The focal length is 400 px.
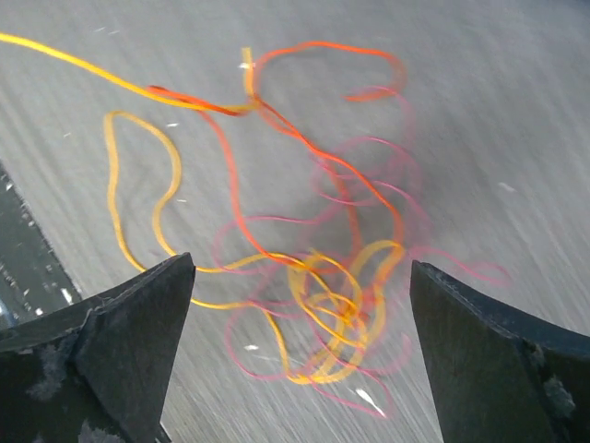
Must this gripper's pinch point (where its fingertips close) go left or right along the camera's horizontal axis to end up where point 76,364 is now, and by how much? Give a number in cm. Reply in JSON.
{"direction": "left", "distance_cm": 4.3}

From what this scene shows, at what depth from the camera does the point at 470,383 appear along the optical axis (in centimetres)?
9.4

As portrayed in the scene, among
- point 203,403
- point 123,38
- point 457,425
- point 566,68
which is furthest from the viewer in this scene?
point 203,403

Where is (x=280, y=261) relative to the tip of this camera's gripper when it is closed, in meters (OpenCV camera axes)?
(-0.011, 0.009, 0.114)

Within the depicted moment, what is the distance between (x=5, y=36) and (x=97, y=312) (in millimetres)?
277

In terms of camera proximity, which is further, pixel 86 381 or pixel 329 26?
pixel 329 26

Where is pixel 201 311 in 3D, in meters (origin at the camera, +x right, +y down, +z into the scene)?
(-0.065, 0.063, 0.280)

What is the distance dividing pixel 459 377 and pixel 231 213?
0.190 meters

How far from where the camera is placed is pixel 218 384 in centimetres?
28.6

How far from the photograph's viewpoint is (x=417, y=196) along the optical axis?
242mm

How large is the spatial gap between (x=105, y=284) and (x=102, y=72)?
0.480 ft

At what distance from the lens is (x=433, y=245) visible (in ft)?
0.803

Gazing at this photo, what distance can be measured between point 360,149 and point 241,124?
77 millimetres

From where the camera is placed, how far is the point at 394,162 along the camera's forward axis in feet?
0.792

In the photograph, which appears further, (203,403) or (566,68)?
(203,403)

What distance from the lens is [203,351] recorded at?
28.4 centimetres

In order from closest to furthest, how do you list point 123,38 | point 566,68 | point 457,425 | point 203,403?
1. point 457,425
2. point 566,68
3. point 123,38
4. point 203,403

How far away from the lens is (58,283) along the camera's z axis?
29.7cm

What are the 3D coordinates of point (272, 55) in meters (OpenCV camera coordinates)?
(-0.014, -0.101, 0.245)

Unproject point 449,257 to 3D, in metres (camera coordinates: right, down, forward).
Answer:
(0.096, 0.022, 0.244)

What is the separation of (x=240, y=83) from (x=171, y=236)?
0.111 metres

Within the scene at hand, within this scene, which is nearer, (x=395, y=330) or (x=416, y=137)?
(x=416, y=137)

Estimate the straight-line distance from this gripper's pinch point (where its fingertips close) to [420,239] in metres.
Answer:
0.123

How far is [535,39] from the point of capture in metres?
0.217

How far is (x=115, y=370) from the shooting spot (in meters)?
0.093

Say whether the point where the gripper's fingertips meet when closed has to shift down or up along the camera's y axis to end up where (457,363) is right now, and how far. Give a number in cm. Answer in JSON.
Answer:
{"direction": "down", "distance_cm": 2.0}
